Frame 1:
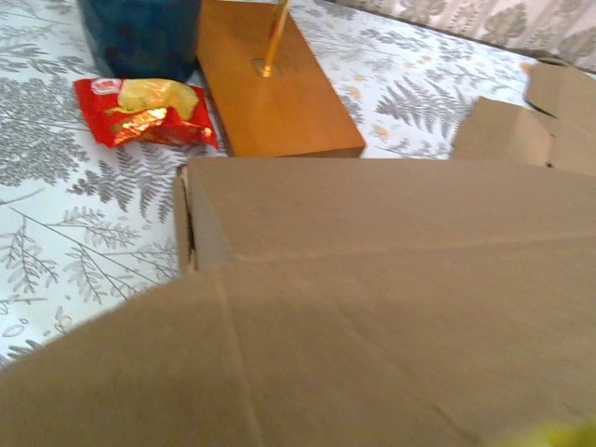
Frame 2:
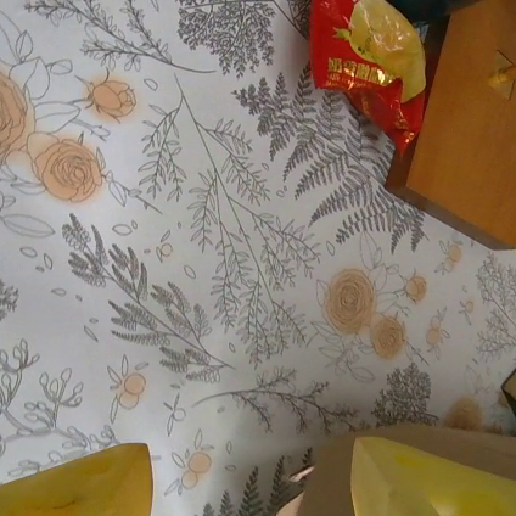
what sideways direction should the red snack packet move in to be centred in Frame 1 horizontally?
right
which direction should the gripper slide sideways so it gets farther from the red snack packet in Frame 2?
left
